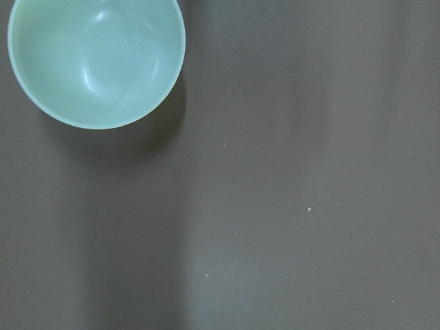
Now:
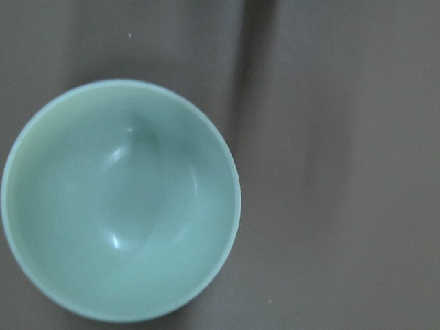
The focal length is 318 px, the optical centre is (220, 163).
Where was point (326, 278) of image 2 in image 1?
[268, 126]
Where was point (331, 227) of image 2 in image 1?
[268, 84]
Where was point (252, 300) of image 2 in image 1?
[210, 146]
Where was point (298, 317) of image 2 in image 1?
[247, 158]
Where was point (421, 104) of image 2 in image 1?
out of view
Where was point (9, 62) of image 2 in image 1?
out of view
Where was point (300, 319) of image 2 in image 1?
[248, 159]
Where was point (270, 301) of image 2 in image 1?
[224, 146]
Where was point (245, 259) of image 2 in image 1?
[202, 113]
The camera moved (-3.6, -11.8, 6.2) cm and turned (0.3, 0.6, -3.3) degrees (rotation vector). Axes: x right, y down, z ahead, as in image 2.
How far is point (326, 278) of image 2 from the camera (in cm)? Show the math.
Match in image 1: (268, 126)
Lens distortion: small
Without the rotation = (268, 126) rotated by (-0.3, -0.6, 3.3) degrees = (267, 130)
Disparity in y = 130 - 278 = -148 px
Pixels from centre = 130 - 163 = -33 px
Depth = (focal length * move down - pixels from centre * move ahead) / disparity = (318 * (-11.8) - (-33) * 6.2) / (-148) = (-3752.4 - (-204.6)) / (-148) = -3547.8 / (-148) = 24.0 cm
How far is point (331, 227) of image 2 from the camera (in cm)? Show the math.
Match in image 1: (268, 84)
Lens distortion: small
Without the rotation = (268, 84) rotated by (-0.3, -0.6, 3.3) degrees = (269, 89)
Disparity in y = 89 - 227 = -138 px
Pixels from centre = 89 - 163 = -74 px
Depth = (focal length * move down - pixels from centre * move ahead) / disparity = (318 * (-11.8) - (-74) * 6.2) / (-138) = (-3752.4 - (-458.8)) / (-138) = -3293.6 / (-138) = 23.9 cm
